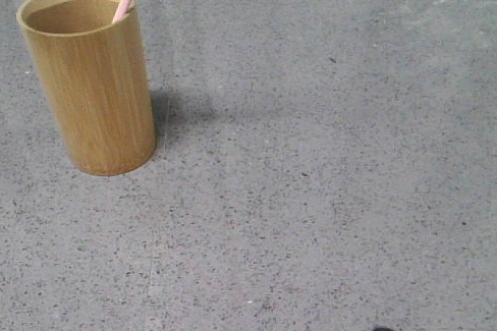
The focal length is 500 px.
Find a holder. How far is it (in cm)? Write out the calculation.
Location: (90, 89)
Opposite edges: (45, 92), (146, 73)
Size in pixels = sqrt((146 - 45)^2 + (92 - 73)^2) = 103 px
Actual size: about 7.7 cm
Distance = focal length * actual size / size in pixels = 500 * 7.7 / 103 = 37.4 cm
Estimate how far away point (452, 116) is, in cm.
46.3
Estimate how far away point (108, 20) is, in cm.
39.0
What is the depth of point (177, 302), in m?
0.349
